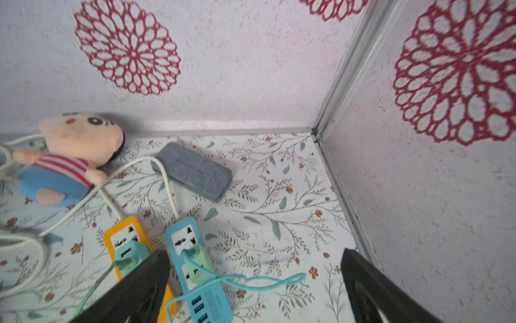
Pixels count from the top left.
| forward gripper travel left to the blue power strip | 8.1 cm |
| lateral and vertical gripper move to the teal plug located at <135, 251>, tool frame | 16.2 cm left, 12.3 cm down |
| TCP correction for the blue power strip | 6.9 cm left, 20.3 cm down |
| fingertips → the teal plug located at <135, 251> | 22.5 cm |
